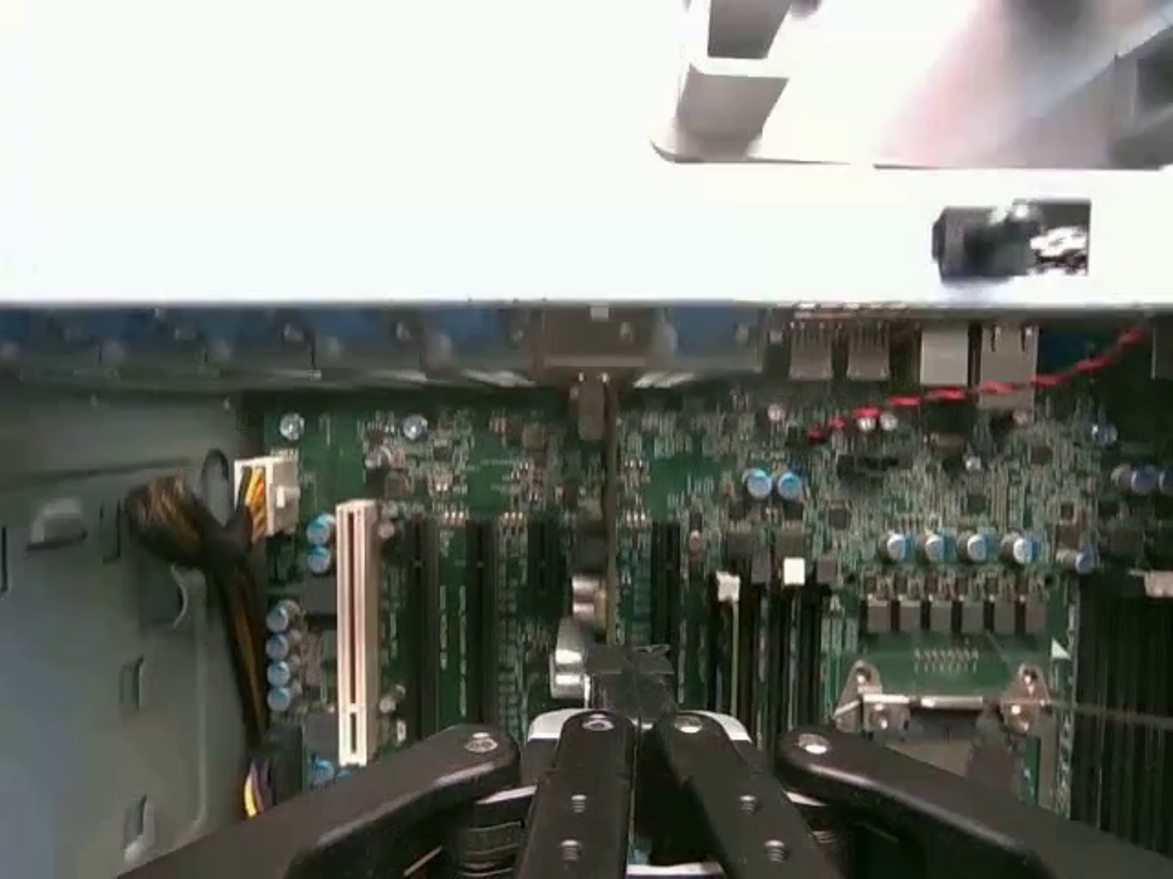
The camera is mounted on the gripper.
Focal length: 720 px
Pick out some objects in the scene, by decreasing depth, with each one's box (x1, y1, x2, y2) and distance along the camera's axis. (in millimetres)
black memory slot: [464, 520, 500, 725]; 242 mm
black memory slot: [526, 516, 570, 624]; 242 mm
blue capacitor: [308, 756, 337, 787]; 242 mm
black memory slot: [405, 516, 442, 738]; 240 mm
black memory slot: [706, 575, 737, 714]; 239 mm
black memory slot: [794, 584, 825, 725]; 239 mm
blue capacitor: [266, 687, 297, 712]; 239 mm
blue capacitor: [266, 661, 293, 687]; 238 mm
blue capacitor: [266, 634, 293, 661]; 238 mm
blue capacitor: [266, 601, 301, 634]; 237 mm
black memory slot: [764, 590, 794, 754]; 237 mm
blue capacitor: [306, 546, 334, 577]; 236 mm
blue capacitor: [306, 513, 335, 546]; 236 mm
green circuit board: [264, 383, 1103, 749]; 236 mm
blue capacitor: [775, 471, 803, 502]; 233 mm
blue capacitor: [742, 467, 773, 502]; 232 mm
black memory slot: [649, 522, 682, 668]; 231 mm
white expansion slot: [335, 500, 381, 765]; 231 mm
white power connector: [233, 456, 301, 537]; 228 mm
black cable bundle: [125, 471, 268, 749]; 176 mm

